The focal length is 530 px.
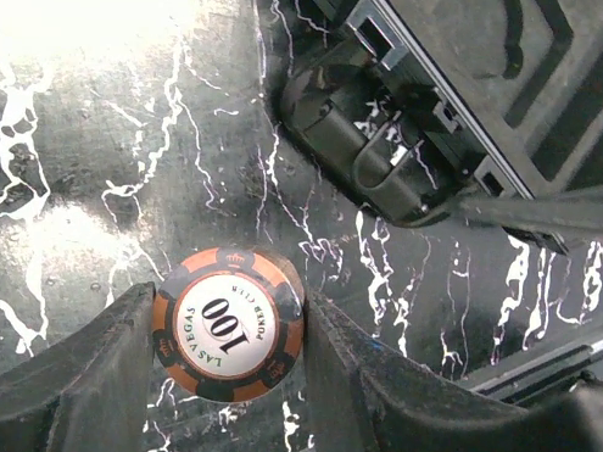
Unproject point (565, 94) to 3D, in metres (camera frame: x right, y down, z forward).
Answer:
(0.169, -0.085, 0.364)

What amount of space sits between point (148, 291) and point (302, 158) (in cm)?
18.2

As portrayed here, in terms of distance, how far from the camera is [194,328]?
0.421ft

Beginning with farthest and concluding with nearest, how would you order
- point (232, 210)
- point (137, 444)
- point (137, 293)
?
point (232, 210)
point (137, 293)
point (137, 444)

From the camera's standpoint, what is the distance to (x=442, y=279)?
39.3 centimetres

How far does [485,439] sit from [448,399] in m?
0.032

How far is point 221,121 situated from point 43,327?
13.7cm

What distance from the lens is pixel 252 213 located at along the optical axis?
0.965 ft

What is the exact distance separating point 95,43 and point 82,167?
0.056 metres

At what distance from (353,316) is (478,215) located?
0.608ft

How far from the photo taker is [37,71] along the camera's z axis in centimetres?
21.8

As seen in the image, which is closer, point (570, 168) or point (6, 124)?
point (6, 124)

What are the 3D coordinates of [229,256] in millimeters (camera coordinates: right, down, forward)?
(-19, 8, 135)

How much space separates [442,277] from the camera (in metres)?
0.393

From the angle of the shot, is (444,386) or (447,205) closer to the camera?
(444,386)

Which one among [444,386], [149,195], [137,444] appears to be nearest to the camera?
[444,386]

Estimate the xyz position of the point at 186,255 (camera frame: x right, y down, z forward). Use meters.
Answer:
(-0.062, 0.016, 0.278)

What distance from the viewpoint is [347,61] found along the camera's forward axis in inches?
10.12

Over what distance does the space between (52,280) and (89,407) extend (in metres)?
0.190

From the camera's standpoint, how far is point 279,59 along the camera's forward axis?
0.921ft

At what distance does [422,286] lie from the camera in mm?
384

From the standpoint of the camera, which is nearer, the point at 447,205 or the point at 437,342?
the point at 447,205

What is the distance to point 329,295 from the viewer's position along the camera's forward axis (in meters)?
0.339
